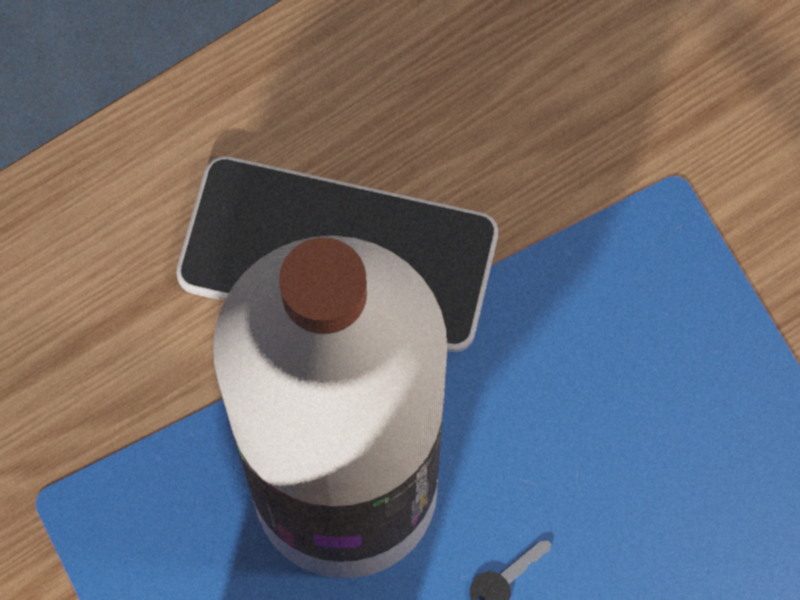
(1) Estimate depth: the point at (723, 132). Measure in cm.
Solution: 108.7
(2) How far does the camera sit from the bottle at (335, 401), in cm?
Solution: 77.2
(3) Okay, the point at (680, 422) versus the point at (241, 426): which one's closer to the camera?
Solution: point at (241, 426)
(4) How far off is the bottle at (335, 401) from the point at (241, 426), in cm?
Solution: 5.3
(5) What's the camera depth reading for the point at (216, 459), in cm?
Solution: 103.2
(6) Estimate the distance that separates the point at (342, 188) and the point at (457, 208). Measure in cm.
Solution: 5.8
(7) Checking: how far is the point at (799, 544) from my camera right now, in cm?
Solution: 101.9
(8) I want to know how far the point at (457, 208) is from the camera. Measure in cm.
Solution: 106.5
